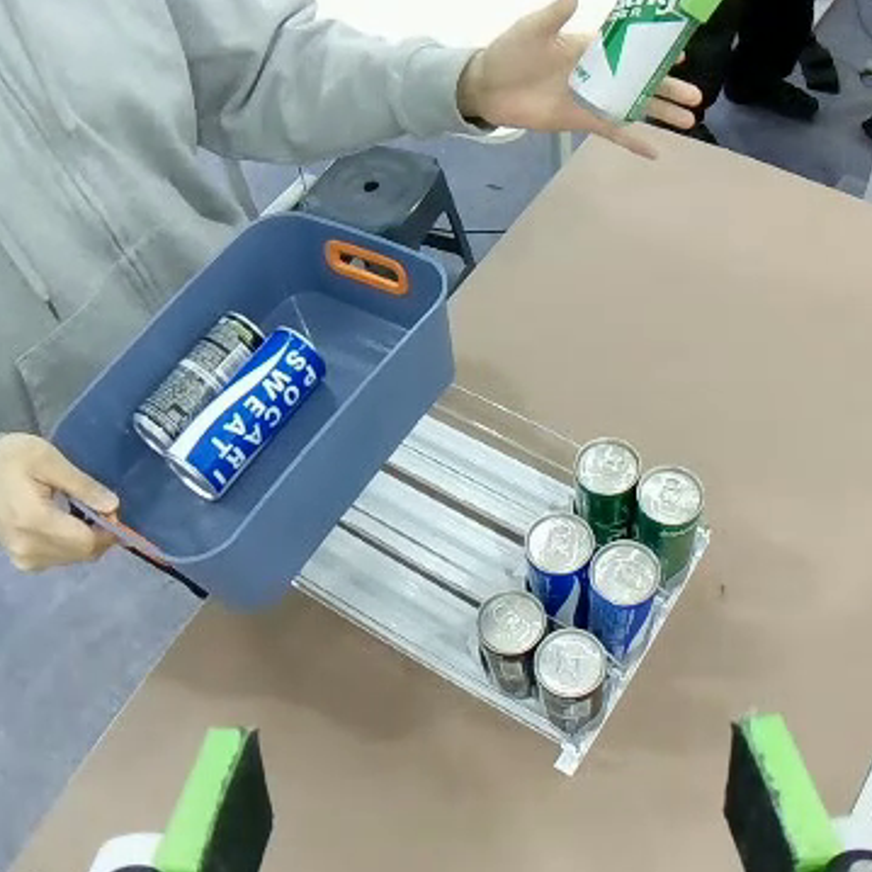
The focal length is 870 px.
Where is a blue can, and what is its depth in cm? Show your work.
Position in the image: (234, 428)
Endpoints: (184, 483), (310, 341)
Apparent span = sqrt((310 - 184)^2 + (483 - 341)^2) = 190 px
True span: about 14.6 cm
Distance = focal length * true span / apparent span = 870 * 14.6 / 190 = 66.9 cm
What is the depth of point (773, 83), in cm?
241.6
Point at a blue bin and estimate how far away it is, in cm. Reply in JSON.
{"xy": [367, 299], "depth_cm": 71.7}
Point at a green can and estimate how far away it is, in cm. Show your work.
Position in the image: (671, 496)
Endpoints: (637, 524), (698, 524)
Apparent span = 698 - 637 = 61 px
True span: about 4.6 cm
Distance = focal length * true span / apparent span = 870 * 4.6 / 61 = 65.6 cm
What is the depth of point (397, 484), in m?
0.834
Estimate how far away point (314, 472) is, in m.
0.583
